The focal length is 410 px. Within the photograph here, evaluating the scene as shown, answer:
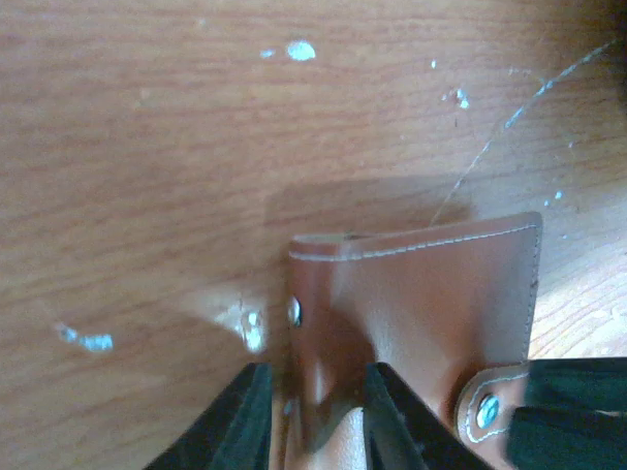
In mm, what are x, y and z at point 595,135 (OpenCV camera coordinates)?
(99, -35, 142)

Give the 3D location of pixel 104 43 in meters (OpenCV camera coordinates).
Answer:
(-0.037, -0.034, 0.070)

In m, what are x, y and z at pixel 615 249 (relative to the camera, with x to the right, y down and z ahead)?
(0.122, 0.006, 0.163)

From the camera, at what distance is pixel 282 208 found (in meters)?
0.092

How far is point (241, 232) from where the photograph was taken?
0.291ft

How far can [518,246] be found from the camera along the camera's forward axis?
112mm

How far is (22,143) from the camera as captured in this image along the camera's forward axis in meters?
0.067

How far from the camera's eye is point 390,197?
0.347 feet

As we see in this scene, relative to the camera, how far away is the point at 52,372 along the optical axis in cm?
7.6

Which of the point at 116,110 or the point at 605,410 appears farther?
the point at 605,410

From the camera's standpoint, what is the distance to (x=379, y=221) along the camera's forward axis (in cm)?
10.6

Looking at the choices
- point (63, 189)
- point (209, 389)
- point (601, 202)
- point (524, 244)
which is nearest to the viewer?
point (63, 189)

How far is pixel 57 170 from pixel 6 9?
0.026 metres

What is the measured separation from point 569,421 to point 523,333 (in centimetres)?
3.8

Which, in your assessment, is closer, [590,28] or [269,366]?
[269,366]

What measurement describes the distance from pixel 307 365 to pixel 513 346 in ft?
0.221

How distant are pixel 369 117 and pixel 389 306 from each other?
0.149 feet

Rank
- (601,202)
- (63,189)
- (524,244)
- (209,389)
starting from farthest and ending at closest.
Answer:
1. (601,202)
2. (524,244)
3. (209,389)
4. (63,189)

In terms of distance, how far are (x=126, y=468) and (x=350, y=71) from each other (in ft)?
0.334

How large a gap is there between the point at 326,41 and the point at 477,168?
0.192 feet

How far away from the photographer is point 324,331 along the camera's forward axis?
8.6 cm

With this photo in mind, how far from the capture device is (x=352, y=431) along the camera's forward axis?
9.5cm

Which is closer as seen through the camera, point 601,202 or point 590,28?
point 590,28
